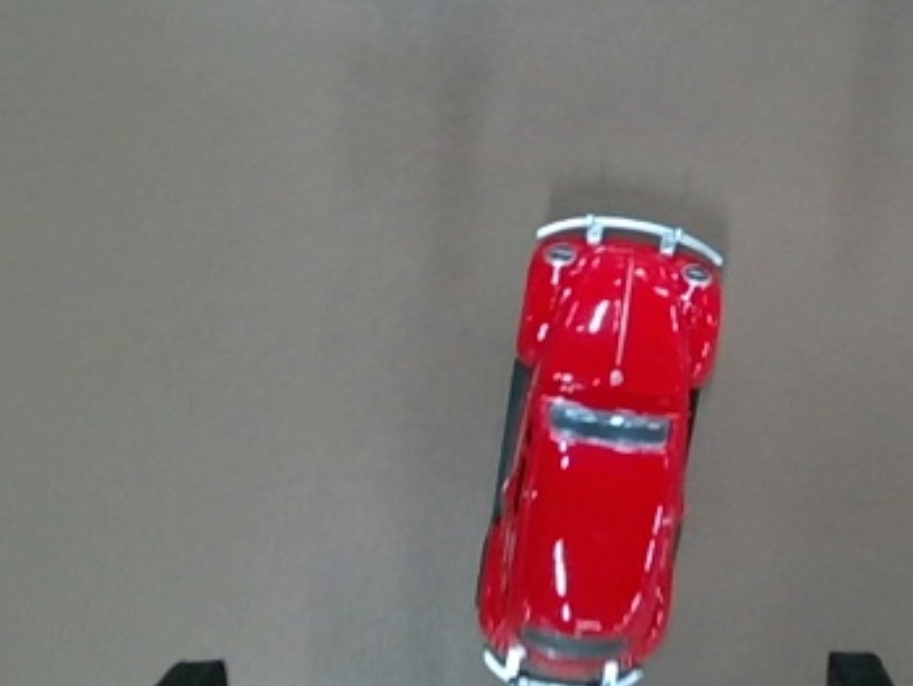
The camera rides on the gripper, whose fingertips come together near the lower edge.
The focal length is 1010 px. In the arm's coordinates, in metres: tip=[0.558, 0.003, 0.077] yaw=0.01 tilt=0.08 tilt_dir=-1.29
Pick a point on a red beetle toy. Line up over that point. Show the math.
Red beetle toy: pixel (596, 460)
Where the gripper would land: (545, 538)
Error right in the image ≈ 0.012 m
Error up in the image ≈ 0.018 m
Image right, in the arm's axes = (cos(yaw), sin(yaw)) = (cos(0.01), sin(0.01)) = (1.000, 0.010)
Image up, in the arm's axes = (-sin(yaw), cos(yaw)) = (-0.010, 1.000)
Move = error right · image right + error up · image up = 0.012 · (1.000, 0.010) + 0.018 · (-0.010, 1.000) = (0.012, 0.018) m
Target = tip + move = (0.558, 0.003) + (0.012, 0.018) = (0.570, 0.021) m
Distance to move = √(0.012² + 0.018²) = 0.022 m
Lined up to begin with (within 0.02 m)? 0.022 ≥ 0.02, so no
